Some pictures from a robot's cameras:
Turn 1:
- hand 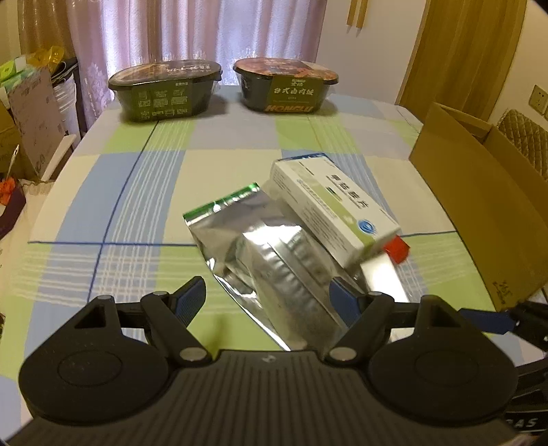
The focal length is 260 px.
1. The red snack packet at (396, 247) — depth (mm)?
275
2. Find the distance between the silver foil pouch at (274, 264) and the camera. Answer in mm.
201
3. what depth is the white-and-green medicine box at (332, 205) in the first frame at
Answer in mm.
224
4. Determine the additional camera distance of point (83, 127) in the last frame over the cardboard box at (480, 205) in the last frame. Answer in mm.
924
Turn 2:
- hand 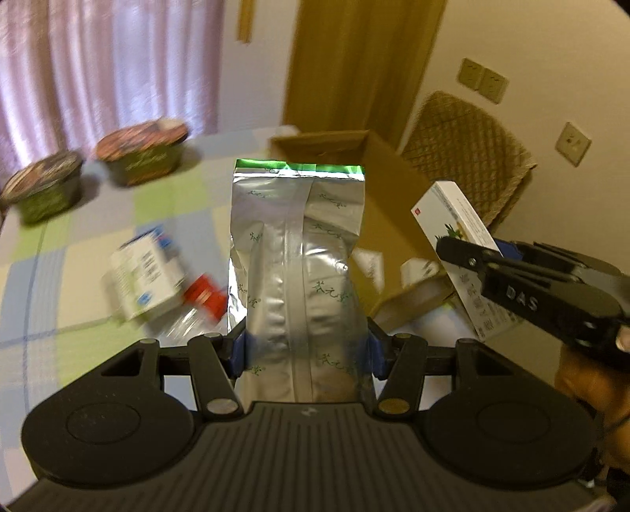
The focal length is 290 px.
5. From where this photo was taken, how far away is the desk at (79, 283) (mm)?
370
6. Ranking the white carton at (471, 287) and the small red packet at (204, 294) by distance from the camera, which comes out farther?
small red packet
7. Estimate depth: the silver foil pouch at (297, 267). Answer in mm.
140
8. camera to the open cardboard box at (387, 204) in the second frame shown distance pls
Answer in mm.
574
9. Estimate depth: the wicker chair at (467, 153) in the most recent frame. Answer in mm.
761
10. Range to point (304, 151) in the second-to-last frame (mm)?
401
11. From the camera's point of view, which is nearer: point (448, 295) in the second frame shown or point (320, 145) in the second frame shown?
point (448, 295) in the second frame shown
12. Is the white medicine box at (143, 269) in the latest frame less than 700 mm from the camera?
yes
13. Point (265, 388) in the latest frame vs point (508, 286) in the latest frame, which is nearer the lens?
point (265, 388) in the latest frame
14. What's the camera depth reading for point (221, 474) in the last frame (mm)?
41
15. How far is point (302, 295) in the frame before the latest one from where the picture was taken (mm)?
196
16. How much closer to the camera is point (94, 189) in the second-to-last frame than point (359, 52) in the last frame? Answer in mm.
399
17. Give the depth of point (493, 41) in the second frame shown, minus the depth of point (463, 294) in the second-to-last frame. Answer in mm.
322
